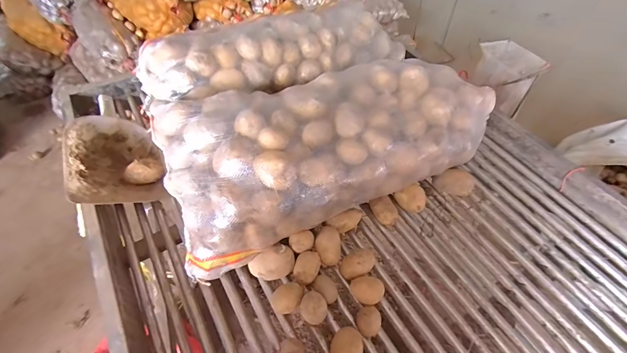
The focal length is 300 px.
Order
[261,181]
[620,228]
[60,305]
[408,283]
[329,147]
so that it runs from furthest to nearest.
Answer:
[60,305], [620,228], [408,283], [329,147], [261,181]

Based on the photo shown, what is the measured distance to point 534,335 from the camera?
557 mm

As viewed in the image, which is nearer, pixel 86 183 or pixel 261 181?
pixel 261 181

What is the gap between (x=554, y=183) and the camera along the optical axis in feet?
2.431

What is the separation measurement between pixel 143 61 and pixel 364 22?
54.1cm

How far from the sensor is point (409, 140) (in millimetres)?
587

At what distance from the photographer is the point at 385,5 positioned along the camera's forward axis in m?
2.307

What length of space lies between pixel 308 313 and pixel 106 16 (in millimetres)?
2500

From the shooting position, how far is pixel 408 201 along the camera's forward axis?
0.673 metres

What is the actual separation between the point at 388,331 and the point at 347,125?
0.379 metres

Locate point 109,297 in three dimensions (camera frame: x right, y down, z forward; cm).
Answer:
(-34.0, 20.1, 50.8)

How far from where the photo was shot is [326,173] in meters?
0.533

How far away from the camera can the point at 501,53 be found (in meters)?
1.520

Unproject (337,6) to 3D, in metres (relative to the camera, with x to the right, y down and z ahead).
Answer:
(0.064, -0.450, 0.810)

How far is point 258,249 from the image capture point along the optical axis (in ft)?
1.773

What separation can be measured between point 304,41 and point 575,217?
0.747m

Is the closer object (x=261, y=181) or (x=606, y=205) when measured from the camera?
(x=261, y=181)

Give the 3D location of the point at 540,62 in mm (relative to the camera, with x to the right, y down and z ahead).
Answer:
(1051, -529, 1413)

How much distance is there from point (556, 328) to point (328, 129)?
21.99 inches

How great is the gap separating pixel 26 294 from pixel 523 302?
1.954 m

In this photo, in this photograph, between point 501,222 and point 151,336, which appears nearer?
point 151,336

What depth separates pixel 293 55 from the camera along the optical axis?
704mm

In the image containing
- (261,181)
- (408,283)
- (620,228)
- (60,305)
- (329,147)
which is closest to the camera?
(261,181)
